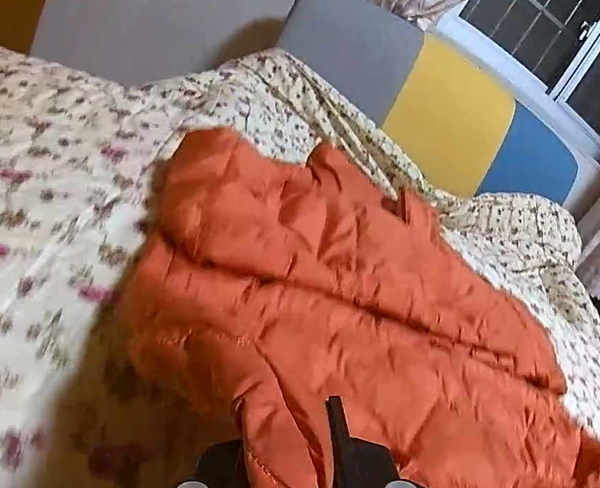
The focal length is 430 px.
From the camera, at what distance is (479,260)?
96.7 cm

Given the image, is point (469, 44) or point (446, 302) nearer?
point (446, 302)

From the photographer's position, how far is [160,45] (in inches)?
57.77

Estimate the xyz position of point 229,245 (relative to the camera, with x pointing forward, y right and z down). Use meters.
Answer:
(0.317, -0.052, 0.001)

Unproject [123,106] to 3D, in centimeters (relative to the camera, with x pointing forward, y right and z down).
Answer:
(53.4, -23.5, -19.2)

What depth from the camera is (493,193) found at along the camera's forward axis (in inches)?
51.44

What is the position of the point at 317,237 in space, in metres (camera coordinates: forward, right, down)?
(0.385, 0.016, -0.006)

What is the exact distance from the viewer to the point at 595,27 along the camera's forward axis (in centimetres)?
134.6

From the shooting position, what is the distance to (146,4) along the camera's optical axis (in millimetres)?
1382

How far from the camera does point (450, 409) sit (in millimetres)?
272

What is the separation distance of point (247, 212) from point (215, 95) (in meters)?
0.571

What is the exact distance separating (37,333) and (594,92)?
6.862 feet

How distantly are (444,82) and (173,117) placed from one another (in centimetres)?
94.8

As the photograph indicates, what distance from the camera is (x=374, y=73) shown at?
47.00 inches

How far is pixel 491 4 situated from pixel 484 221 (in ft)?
3.216

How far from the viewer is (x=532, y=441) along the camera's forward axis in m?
0.291

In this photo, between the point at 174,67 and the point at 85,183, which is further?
the point at 174,67

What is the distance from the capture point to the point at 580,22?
1453mm

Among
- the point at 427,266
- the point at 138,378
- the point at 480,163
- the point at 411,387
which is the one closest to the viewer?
the point at 138,378

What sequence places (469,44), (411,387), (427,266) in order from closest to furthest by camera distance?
(411,387), (427,266), (469,44)

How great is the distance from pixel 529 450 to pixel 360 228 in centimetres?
25.5

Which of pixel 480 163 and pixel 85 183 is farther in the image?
pixel 480 163

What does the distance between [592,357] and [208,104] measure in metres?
0.935
